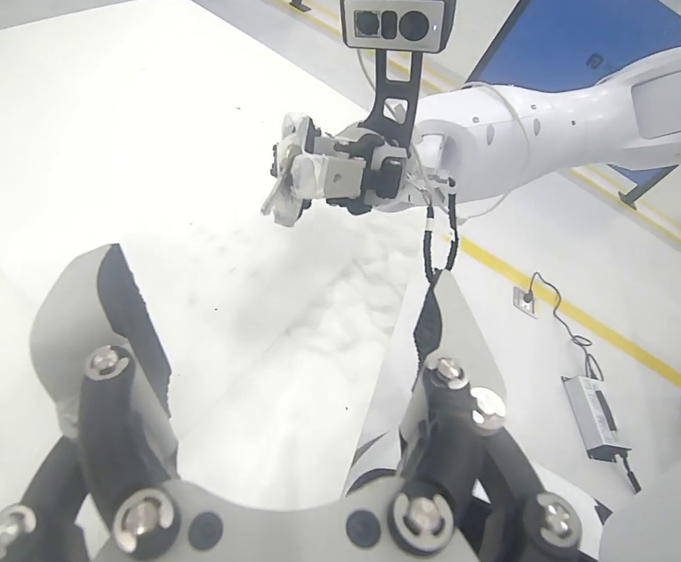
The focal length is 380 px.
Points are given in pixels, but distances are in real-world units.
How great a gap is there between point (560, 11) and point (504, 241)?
68.49 inches

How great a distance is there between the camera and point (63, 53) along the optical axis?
1.394 ft

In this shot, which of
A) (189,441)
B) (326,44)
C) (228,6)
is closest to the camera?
(189,441)

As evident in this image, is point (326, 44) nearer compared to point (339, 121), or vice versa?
point (339, 121)

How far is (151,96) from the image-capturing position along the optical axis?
0.452m

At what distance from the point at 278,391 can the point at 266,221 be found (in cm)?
19.1

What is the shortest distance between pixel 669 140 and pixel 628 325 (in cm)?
195.5

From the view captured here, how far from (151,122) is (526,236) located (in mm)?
2041

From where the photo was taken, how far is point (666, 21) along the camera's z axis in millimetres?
2321

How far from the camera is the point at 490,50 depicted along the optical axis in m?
2.725

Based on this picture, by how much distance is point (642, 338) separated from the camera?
194.6 cm

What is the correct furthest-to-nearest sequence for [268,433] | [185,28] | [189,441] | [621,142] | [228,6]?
[228,6]
[185,28]
[621,142]
[268,433]
[189,441]

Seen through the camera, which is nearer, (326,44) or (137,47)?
(137,47)

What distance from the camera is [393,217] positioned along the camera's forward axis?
53.0cm

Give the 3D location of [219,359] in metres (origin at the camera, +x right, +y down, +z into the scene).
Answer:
(-0.097, 0.064, 0.298)

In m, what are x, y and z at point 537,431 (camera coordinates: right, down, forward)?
(0.644, 0.491, 1.300)

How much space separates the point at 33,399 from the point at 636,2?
3.407 m

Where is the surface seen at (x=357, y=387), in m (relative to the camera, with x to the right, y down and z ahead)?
(0.015, 0.095, 0.346)

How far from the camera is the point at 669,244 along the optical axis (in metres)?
2.970

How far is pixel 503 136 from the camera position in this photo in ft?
1.167

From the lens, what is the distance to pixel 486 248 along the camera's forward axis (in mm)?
1839

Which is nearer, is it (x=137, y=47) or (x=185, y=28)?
(x=137, y=47)

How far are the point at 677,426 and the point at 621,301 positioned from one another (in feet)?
2.182
